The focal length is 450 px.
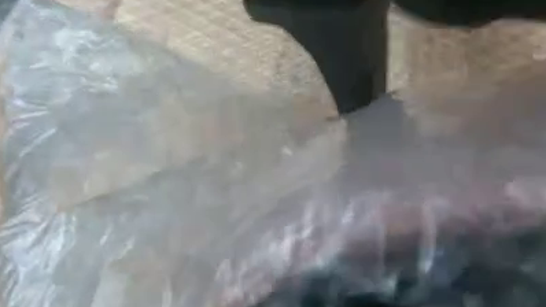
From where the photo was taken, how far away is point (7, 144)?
0.695ft

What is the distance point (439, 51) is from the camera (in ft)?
0.709

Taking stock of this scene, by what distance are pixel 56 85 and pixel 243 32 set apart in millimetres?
93

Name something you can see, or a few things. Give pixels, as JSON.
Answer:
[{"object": "wrap", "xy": [174, 217]}]

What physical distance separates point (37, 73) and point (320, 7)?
0.175 metres

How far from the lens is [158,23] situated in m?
0.250

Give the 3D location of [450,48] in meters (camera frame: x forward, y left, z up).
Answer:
(0.216, -0.089, 0.053)

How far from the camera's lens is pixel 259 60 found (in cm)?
22.7

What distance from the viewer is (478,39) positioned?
217 millimetres

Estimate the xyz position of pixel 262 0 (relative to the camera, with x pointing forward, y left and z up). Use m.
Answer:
(0.115, 0.002, 0.038)

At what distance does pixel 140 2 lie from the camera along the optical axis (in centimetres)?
26.1

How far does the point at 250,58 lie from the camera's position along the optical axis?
22.9 centimetres

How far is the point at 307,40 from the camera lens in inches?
4.68
